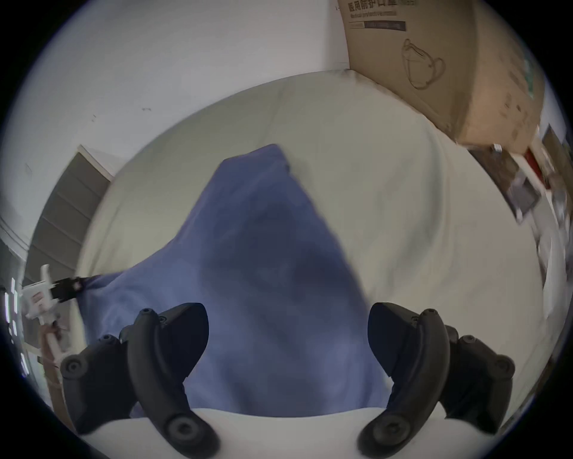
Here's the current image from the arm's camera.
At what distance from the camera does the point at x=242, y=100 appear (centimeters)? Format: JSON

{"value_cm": 43.9}

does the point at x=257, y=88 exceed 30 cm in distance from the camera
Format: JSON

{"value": true}

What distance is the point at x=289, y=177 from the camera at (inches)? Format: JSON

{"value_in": 8.2}

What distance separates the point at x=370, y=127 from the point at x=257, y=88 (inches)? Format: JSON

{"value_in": 20.2}

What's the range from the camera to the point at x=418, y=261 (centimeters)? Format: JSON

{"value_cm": 12.7}

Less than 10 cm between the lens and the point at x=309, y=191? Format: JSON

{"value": false}

